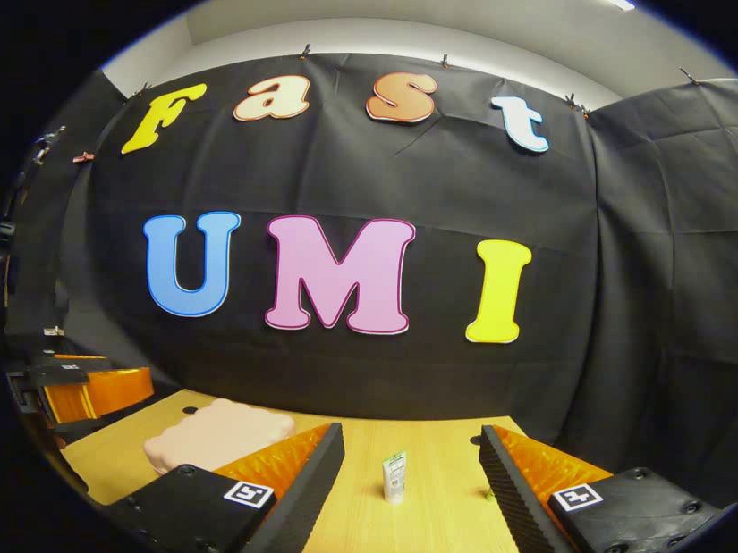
The spot at (612, 358) and the tube near (394, 477) are 72 cm apart.
From the look of it, the spot at (571, 446) is 61 cm from the camera.
Along the camera's viewing axis, the tube near (394, 477) is 37 cm out.
The spot at (453, 88) appears at a camera distance of 75 cm.
